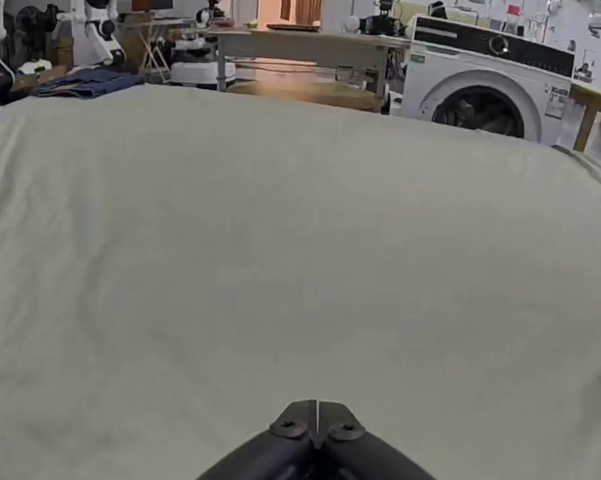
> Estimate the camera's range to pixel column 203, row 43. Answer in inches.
About 134.0 in from the camera.
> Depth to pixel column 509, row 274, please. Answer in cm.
Roughly 33.7 cm from the viewpoint.
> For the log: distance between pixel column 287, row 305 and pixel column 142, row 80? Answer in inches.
Roughly 42.5 in in a straight line.
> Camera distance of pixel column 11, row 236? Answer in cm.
Looks like 33.1 cm.
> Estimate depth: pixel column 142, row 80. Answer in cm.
107.8 cm, roughly.
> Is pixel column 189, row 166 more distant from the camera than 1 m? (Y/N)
N
